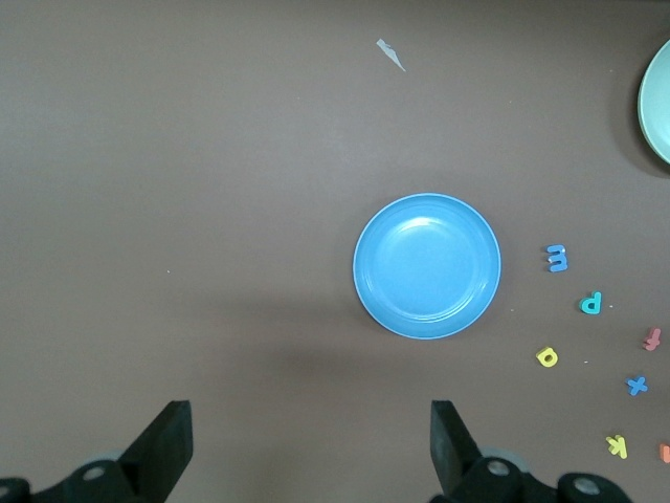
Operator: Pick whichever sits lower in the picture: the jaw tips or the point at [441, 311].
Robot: the jaw tips
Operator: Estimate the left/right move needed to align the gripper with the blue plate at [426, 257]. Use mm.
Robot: 131 millimetres right
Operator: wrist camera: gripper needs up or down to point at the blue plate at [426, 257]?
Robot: up
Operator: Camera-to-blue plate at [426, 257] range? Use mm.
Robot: 559 millimetres
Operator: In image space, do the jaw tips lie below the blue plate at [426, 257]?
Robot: yes
